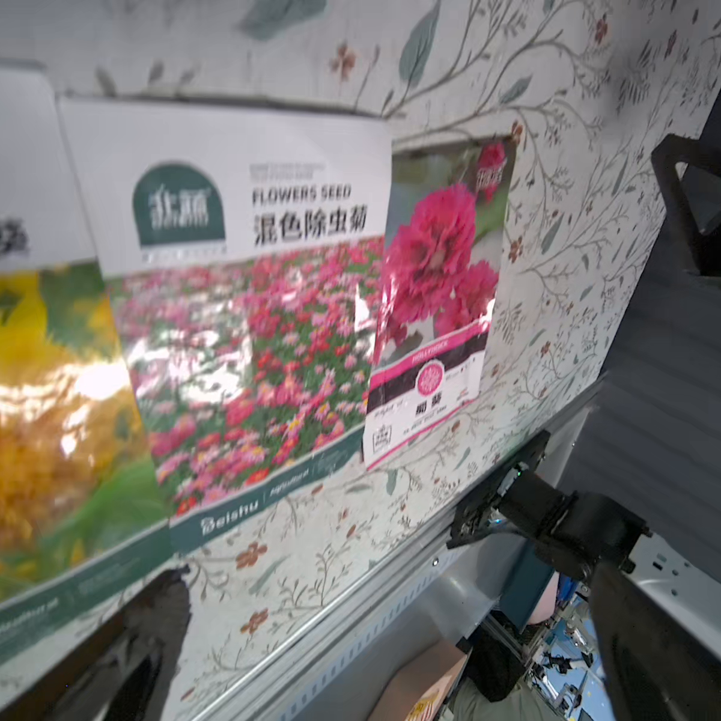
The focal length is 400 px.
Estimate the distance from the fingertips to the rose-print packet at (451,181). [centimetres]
around 17.4 centimetres
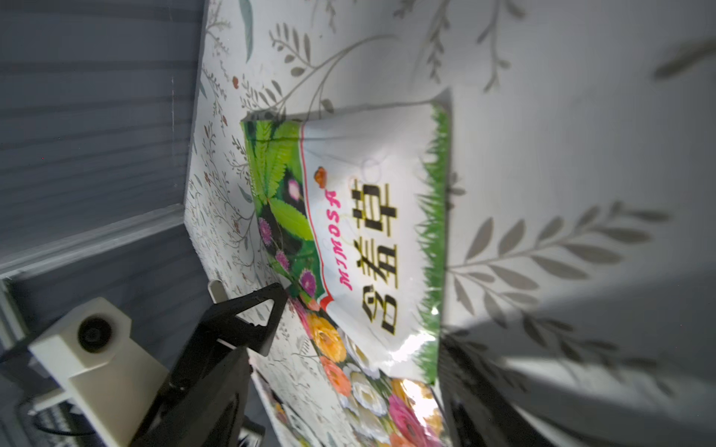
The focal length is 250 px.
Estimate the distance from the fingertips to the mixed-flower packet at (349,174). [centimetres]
around 6.7 centimetres
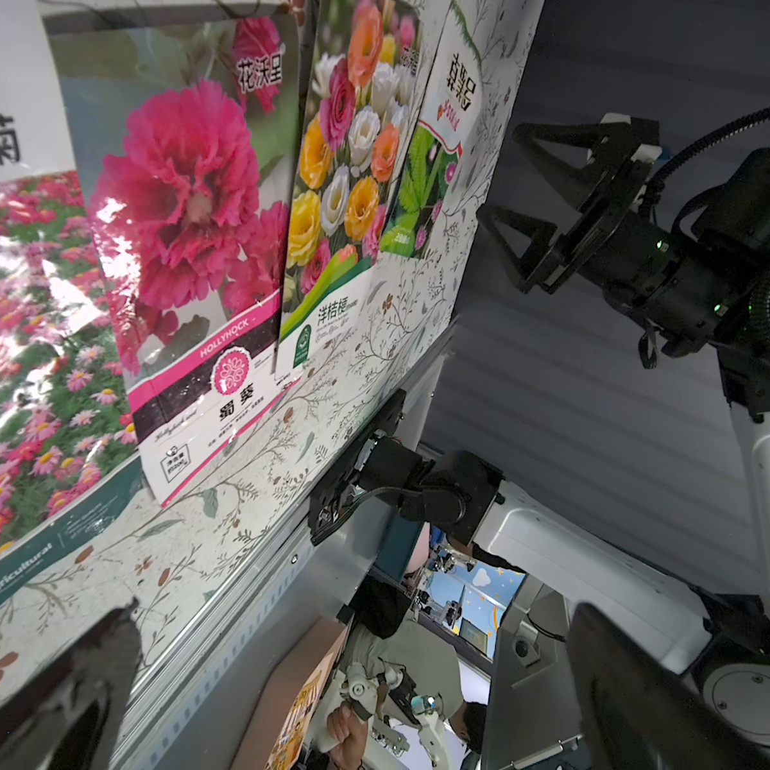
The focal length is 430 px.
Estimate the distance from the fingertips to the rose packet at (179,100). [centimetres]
around 15.0 centimetres
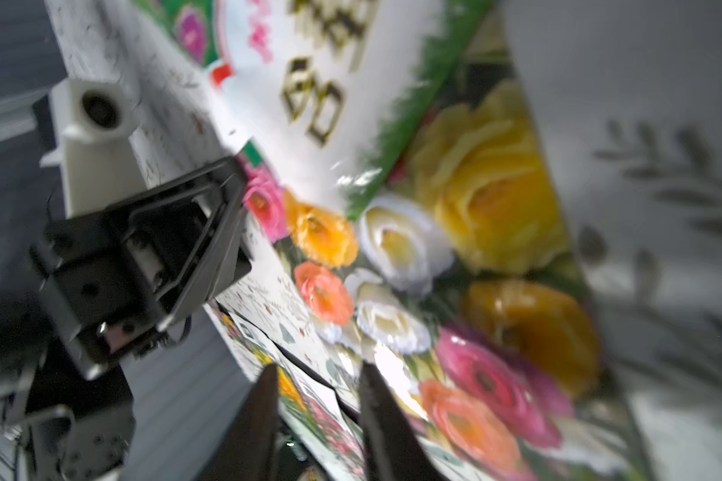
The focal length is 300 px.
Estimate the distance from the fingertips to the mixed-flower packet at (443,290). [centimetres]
around 4.7 centimetres
